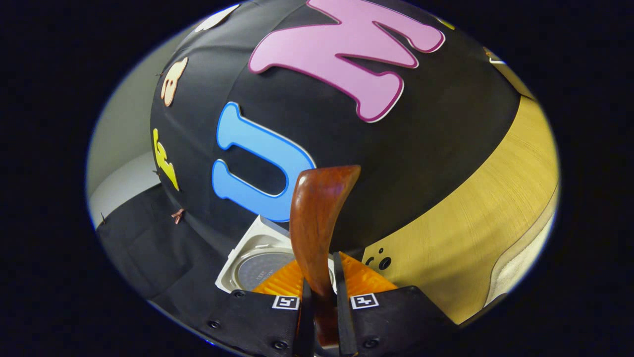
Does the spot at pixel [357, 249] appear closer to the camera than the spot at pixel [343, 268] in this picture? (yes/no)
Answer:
No
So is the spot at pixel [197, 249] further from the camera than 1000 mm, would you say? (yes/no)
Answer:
No
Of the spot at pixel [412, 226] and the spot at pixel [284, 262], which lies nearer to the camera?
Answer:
spot at pixel [284, 262]
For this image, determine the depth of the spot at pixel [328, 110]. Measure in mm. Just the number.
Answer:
260
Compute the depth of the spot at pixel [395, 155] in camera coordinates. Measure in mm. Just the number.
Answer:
297
